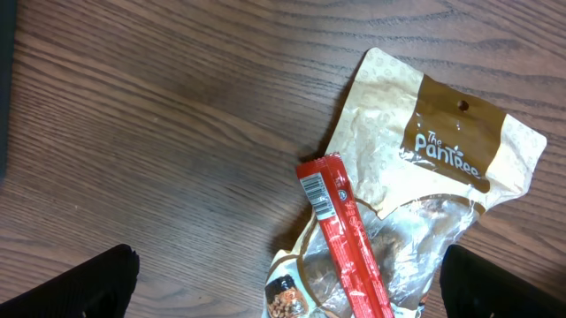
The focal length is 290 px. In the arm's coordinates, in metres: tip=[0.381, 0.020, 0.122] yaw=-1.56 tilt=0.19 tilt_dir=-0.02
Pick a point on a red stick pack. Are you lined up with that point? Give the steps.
Red stick pack: at (321, 173)
Going straight down, the gripper lands at: (282, 160)
Offset right in the picture ≈ 0.027 m
Offset up in the picture ≈ -0.004 m
Picture right, in the arm's axes = (cos(yaw), sin(yaw)) = (cos(-1.56), sin(-1.56)) = (0.011, -1.000)
Picture up, in the arm's axes = (-sin(yaw), cos(yaw)) = (1.000, 0.011)
Move = offset right × picture right + offset up × picture up = 0.027 × (0.011, -1.000) + (-0.004) × (1.000, 0.011) = (-0.004, -0.027) m
New position = tip + move = (0.381, 0.020) + (-0.004, -0.027) = (0.377, -0.007) m
Length of the move = √((-0.004)² + (-0.027)²) = 0.027 m
Lined up (within 0.02 m)? 0.027 ≥ 0.02, so no
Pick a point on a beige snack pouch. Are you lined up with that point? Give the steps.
Beige snack pouch: at (440, 155)
Going straight down, the gripper lands at: (282, 160)
Offset right in the picture ≈ 0.106 m
Offset up in the picture ≈ 0.012 m
Picture right, in the arm's axes = (cos(yaw), sin(yaw)) = (cos(-1.56), sin(-1.56)) = (0.011, -1.000)
Picture up, in the arm's axes = (-sin(yaw), cos(yaw)) = (1.000, 0.011)
Move = offset right × picture right + offset up × picture up = 0.106 × (0.011, -1.000) + 0.012 × (1.000, 0.011) = (0.013, -0.106) m
New position = tip + move = (0.381, 0.020) + (0.013, -0.106) = (0.394, -0.086) m
Length of the move = √(0.013² + (-0.106)²) = 0.107 m
Lined up (within 0.02 m)? 0.107 ≥ 0.02, so no
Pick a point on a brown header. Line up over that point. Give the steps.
Brown header: at (453, 131)
Going straight down, the gripper lands at: (282, 160)
Offset right in the picture ≈ 0.115 m
Offset up in the picture ≈ 0.027 m
Picture right, in the arm's axes = (cos(yaw), sin(yaw)) = (cos(-1.56), sin(-1.56)) = (0.011, -1.000)
Picture up, in the arm's axes = (-sin(yaw), cos(yaw)) = (1.000, 0.011)
Move = offset right × picture right + offset up × picture up = 0.115 × (0.011, -1.000) + 0.027 × (1.000, 0.011) = (0.028, -0.115) m
New position = tip + move = (0.381, 0.020) + (0.028, -0.115) = (0.409, -0.095) m
Length of the move = √(0.028² + (-0.115)²) = 0.118 m
Lined up before moving (within 0.02 m)? 0.118 ≥ 0.02, so no
